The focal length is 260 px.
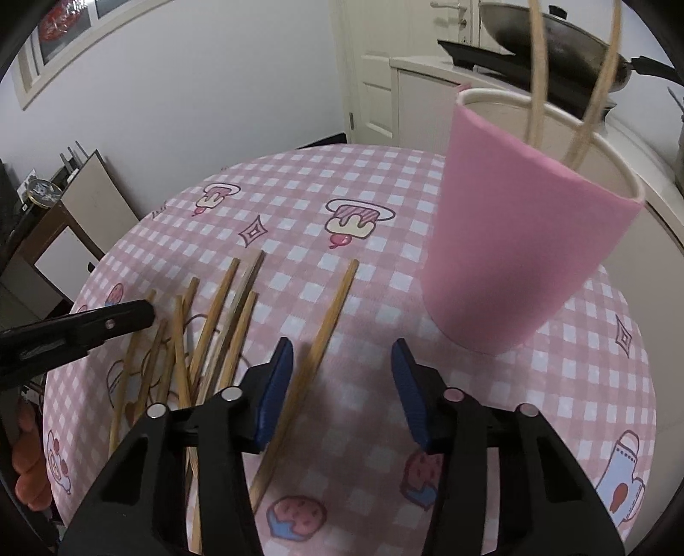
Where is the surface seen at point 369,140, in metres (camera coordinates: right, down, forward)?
(0.164, -0.800, 1.380)

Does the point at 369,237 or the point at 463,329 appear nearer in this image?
the point at 463,329

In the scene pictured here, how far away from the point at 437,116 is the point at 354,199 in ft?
0.933

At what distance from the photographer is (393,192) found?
20.3cm

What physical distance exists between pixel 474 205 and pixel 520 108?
0.068 meters

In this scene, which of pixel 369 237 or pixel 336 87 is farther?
pixel 336 87

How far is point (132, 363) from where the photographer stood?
138 millimetres

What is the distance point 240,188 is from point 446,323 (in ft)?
0.715

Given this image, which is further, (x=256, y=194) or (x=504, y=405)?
(x=256, y=194)

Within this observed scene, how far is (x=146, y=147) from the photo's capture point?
95.4cm

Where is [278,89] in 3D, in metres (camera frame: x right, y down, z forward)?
(-0.336, -1.013, 1.125)

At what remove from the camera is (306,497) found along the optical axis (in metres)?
0.091

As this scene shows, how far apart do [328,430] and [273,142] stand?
1.566 metres

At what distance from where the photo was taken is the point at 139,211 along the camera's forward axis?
1152 mm

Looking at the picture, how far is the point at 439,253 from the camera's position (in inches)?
4.38

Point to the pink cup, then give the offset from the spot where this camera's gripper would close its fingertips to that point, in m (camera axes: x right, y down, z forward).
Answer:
(526, 239), offset (0.052, -0.048, -0.067)

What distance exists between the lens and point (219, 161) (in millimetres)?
1265

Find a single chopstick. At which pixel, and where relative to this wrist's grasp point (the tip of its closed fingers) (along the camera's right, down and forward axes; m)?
(331,324), offset (-0.006, -0.012, 0.012)

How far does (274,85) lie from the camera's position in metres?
1.097
